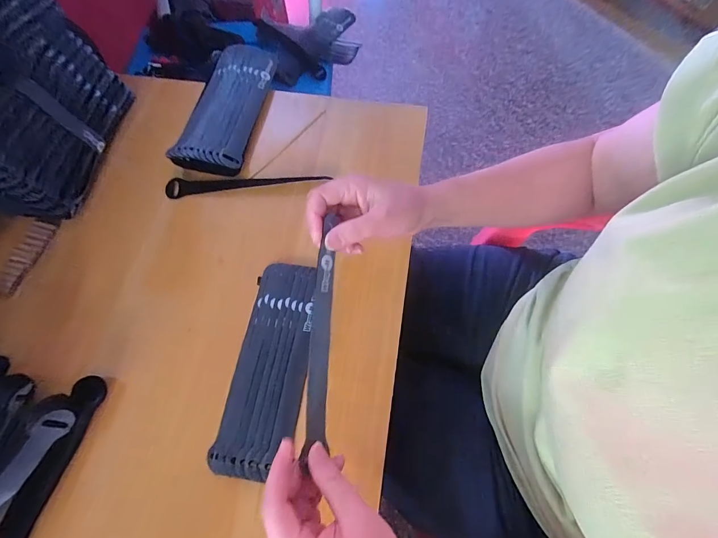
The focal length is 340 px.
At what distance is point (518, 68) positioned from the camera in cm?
149.2

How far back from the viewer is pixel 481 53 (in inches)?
58.76

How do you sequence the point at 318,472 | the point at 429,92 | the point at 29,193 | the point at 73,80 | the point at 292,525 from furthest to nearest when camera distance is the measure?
the point at 429,92, the point at 73,80, the point at 29,193, the point at 318,472, the point at 292,525

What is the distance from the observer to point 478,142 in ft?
3.843

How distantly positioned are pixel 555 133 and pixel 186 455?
1.467m

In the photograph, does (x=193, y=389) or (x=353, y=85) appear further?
(x=353, y=85)

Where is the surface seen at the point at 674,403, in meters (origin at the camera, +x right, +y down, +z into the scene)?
(0.178, 0.076, 0.191)

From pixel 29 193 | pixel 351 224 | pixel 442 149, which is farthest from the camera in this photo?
pixel 442 149

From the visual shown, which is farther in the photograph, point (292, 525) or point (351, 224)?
point (351, 224)

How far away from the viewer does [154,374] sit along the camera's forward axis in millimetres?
413

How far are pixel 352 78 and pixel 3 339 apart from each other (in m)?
1.252

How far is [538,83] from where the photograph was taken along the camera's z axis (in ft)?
4.776

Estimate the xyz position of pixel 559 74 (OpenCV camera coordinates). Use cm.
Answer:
(92.7, -89.8, 156.3)

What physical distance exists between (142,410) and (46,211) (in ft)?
0.843

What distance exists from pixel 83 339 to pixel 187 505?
0.726 ft

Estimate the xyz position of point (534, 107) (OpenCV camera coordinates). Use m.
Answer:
(0.696, -0.642, 1.344)

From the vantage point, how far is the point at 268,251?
0.449 m

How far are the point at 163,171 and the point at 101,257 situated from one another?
0.130 m

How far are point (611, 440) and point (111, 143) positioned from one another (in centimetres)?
62.3

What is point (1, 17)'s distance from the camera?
35.9 centimetres

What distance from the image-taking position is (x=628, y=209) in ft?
0.821

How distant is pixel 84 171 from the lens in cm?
42.0

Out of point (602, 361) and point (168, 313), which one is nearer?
point (602, 361)
